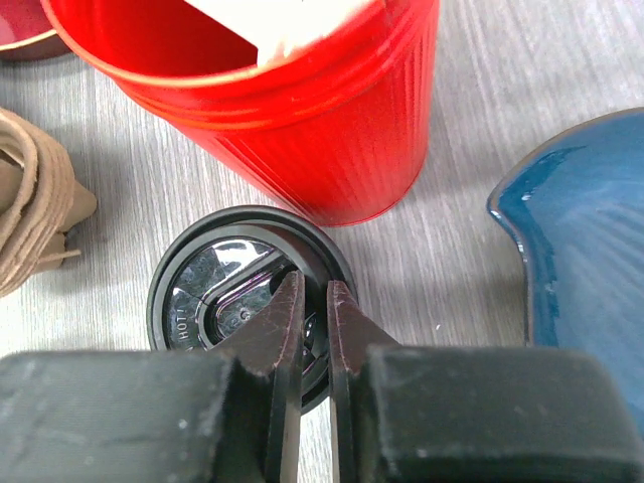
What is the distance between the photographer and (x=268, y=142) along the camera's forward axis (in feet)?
0.368

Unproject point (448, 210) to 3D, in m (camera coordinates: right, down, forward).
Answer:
(0.069, -0.017, 0.217)

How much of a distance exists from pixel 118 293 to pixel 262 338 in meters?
0.208

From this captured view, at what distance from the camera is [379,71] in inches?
3.80

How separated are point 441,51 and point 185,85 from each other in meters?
0.193

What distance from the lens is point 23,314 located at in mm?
270

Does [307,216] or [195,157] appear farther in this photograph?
[195,157]

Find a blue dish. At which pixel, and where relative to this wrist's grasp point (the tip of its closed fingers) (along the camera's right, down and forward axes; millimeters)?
(584, 253), offset (128, -12, 38)

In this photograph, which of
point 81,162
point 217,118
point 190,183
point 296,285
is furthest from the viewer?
point 81,162

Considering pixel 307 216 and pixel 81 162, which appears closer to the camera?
pixel 307 216

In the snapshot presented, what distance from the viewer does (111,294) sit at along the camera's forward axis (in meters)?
0.257

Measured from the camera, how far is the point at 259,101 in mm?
92

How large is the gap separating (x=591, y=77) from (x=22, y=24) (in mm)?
388

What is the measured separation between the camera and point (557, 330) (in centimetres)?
18.1

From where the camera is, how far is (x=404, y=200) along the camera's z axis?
22.4 centimetres

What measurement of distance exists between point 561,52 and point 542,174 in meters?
0.087

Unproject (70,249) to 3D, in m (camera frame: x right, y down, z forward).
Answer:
(-0.174, 0.006, 0.269)

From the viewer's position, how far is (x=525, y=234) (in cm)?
18.1
